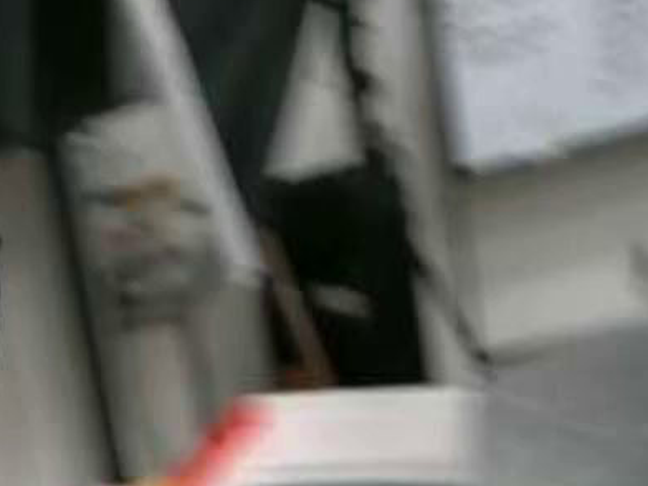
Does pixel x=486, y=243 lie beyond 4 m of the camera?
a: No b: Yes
a

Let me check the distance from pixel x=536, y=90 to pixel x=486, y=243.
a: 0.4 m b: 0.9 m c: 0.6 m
a

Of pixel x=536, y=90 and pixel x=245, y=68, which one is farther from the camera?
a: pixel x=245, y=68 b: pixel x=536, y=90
b

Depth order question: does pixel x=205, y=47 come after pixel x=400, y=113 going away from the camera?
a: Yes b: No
b

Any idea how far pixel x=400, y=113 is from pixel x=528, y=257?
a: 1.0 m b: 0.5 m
b

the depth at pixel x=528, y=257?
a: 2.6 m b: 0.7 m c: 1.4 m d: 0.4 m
a

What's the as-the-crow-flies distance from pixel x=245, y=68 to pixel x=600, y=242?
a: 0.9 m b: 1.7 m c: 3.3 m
b

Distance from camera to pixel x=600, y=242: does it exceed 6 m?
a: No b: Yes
a

